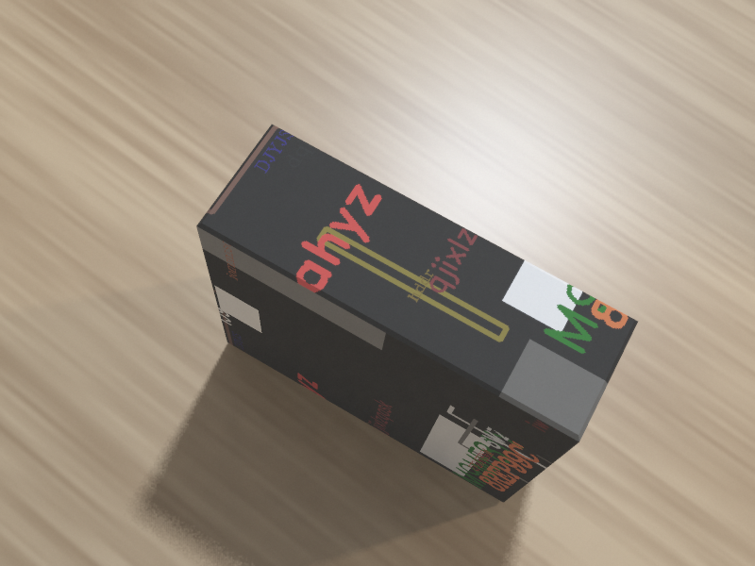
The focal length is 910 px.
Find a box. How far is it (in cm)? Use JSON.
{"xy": [406, 316], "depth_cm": 17.0}
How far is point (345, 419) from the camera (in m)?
0.23
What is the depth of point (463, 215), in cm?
25.9
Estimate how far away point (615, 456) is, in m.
0.24
